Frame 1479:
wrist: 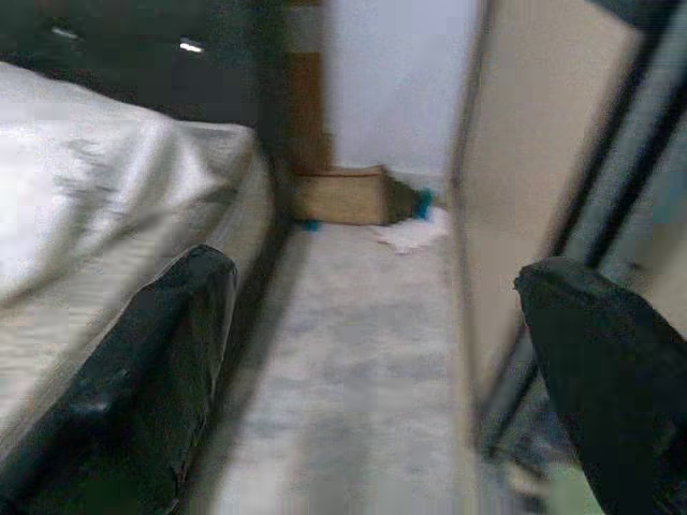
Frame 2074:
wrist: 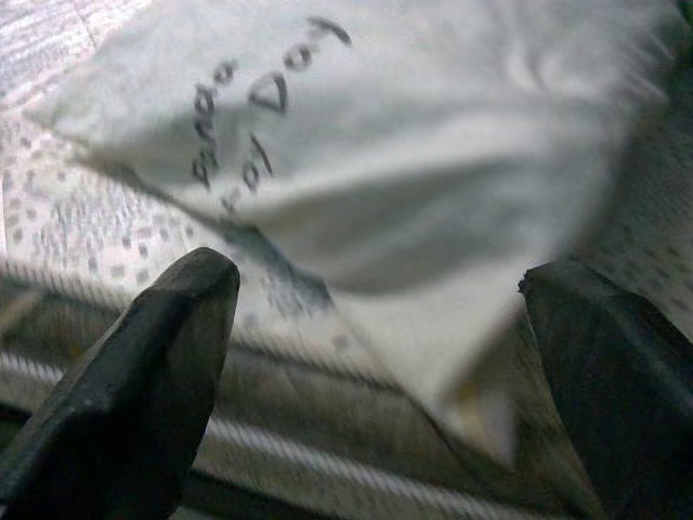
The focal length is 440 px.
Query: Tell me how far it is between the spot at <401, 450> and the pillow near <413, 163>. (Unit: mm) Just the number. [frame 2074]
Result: 150
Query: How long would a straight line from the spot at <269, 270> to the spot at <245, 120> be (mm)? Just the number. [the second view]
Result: 91
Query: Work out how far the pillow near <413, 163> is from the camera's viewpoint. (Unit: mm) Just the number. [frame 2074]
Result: 177
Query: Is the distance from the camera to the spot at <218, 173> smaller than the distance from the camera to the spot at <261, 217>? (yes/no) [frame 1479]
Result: yes
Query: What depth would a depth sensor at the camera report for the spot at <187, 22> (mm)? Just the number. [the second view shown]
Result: 269
